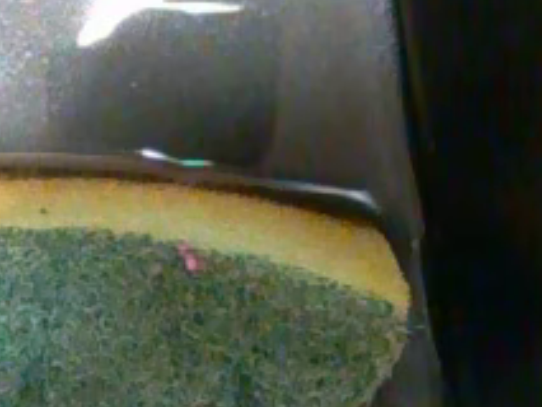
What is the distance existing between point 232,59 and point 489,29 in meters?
0.032

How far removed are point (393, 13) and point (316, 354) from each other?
0.148 feet

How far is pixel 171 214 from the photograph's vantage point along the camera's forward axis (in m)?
0.093

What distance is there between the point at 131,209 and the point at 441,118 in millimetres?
44

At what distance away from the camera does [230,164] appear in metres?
0.111

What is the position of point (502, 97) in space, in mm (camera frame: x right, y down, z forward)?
(28, -13, 115)

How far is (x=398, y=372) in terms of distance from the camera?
0.118 m

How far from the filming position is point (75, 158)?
0.354 feet

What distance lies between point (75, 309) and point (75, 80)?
0.109 ft

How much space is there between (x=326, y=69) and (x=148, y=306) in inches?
1.59

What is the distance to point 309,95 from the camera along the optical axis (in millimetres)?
111

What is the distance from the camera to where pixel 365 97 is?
0.369 ft

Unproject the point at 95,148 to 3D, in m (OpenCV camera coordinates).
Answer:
(-0.023, -0.007, 0.108)

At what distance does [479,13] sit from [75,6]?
0.050 m

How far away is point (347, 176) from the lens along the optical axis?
0.113 meters

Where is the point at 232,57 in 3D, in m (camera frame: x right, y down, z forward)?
(-0.005, -0.019, 0.109)

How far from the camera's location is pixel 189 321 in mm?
91

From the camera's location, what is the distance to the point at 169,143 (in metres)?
0.109
